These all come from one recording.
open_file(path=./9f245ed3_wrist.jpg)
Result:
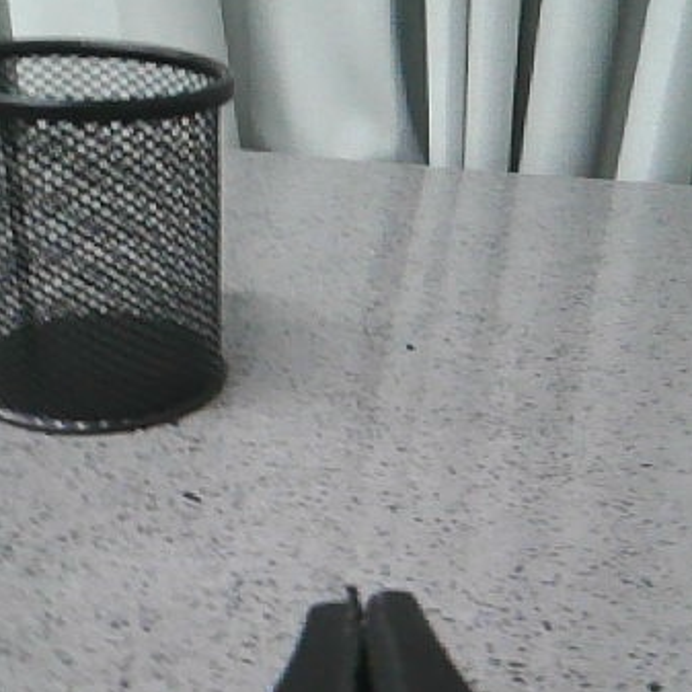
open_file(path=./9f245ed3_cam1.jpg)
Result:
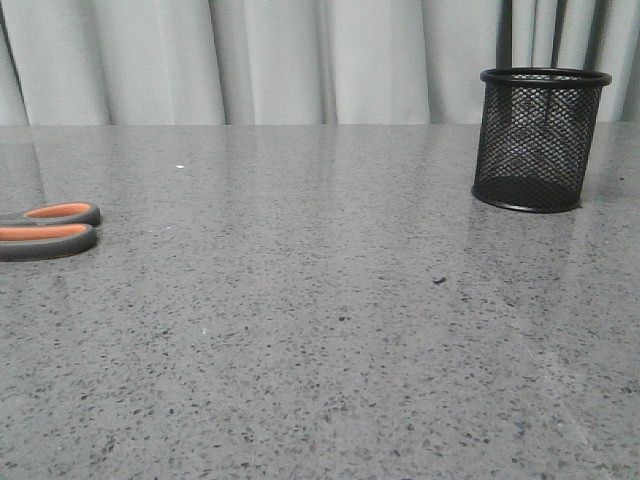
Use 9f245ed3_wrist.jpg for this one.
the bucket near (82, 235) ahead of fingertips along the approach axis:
0.17 m.
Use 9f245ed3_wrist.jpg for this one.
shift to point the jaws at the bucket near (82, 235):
0.07 m left, 0.02 m up.
